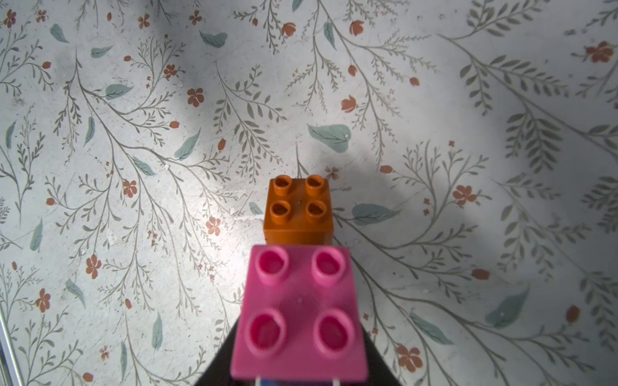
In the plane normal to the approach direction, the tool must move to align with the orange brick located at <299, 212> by 1 mm to the left and 33 mm up.
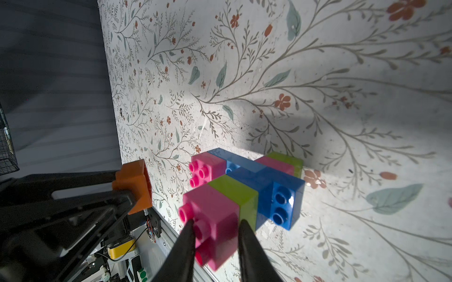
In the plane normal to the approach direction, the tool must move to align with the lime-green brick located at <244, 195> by 15 mm to the right and 12 mm up.
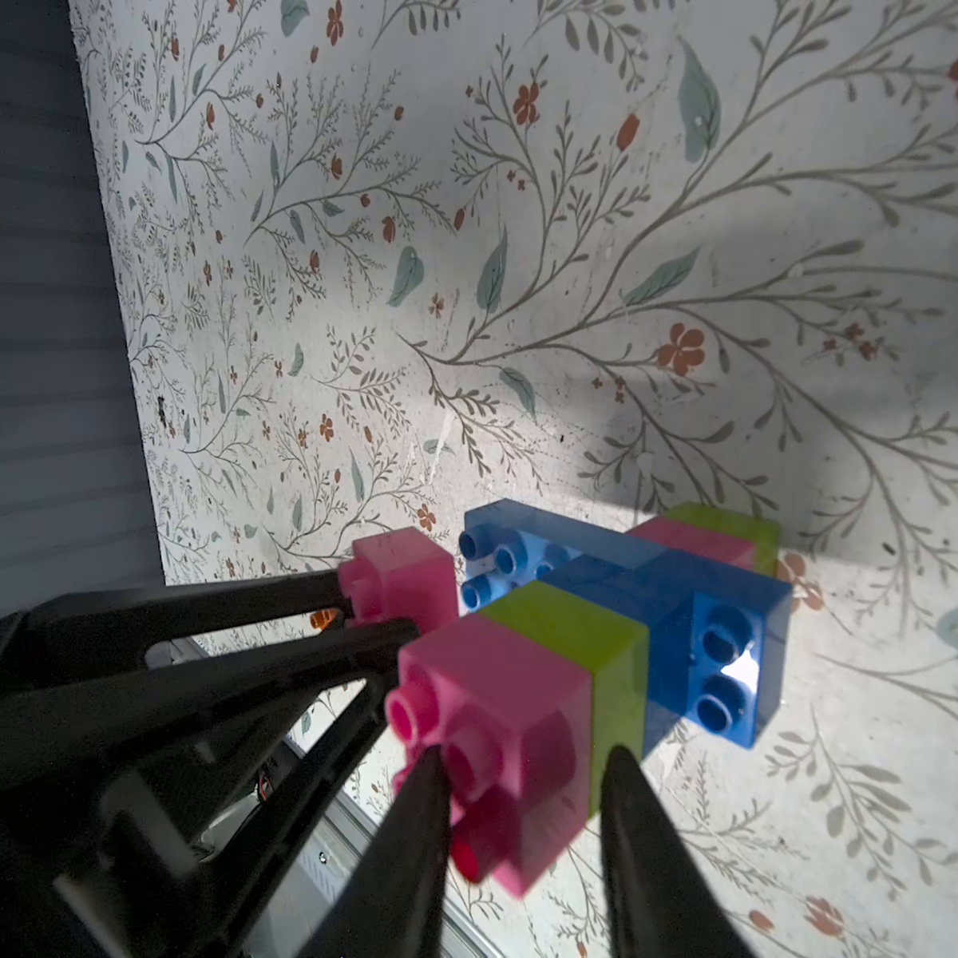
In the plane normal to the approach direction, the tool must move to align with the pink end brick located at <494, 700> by 7 mm to the left and 18 mm up.
